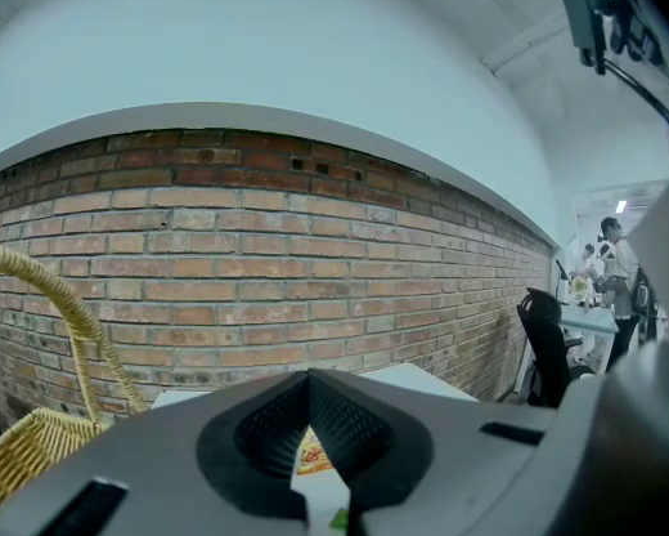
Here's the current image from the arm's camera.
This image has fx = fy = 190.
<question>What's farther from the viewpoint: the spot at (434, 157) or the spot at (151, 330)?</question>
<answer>spot at (434, 157)</answer>
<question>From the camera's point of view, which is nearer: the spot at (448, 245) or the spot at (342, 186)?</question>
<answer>spot at (342, 186)</answer>
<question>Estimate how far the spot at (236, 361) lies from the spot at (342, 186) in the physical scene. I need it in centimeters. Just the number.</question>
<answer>57.8</answer>
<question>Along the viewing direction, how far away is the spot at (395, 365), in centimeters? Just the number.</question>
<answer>65.3</answer>
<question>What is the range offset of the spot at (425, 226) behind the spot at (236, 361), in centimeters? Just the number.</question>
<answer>27.4</answer>
